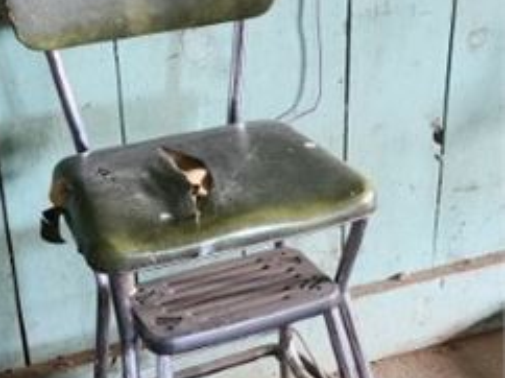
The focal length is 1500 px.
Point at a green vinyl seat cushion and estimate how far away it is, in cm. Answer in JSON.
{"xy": [201, 193], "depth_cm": 174.9}
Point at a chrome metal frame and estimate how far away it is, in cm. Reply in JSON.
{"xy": [167, 376], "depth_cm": 177.8}
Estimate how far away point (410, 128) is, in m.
2.235
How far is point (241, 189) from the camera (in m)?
1.774
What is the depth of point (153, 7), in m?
1.877
